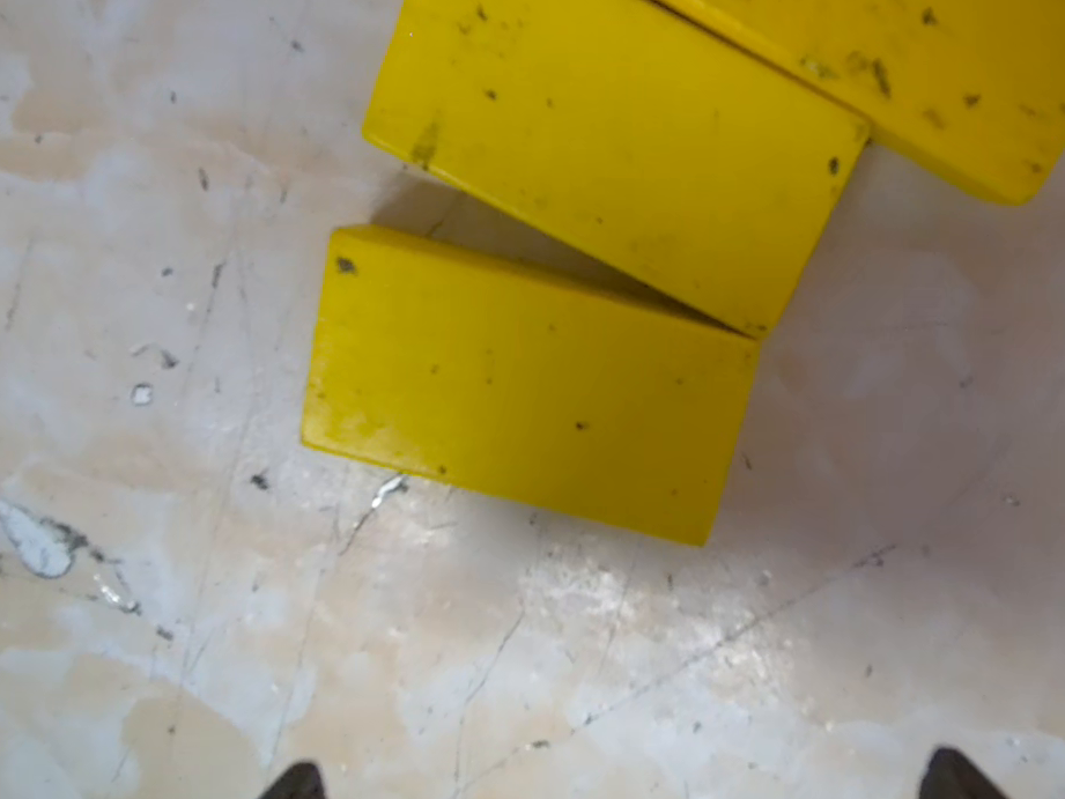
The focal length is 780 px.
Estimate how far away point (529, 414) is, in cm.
11.0
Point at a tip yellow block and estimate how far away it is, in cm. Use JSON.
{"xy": [532, 382], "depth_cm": 11.0}
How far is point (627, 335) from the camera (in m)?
0.108
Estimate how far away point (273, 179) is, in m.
0.118
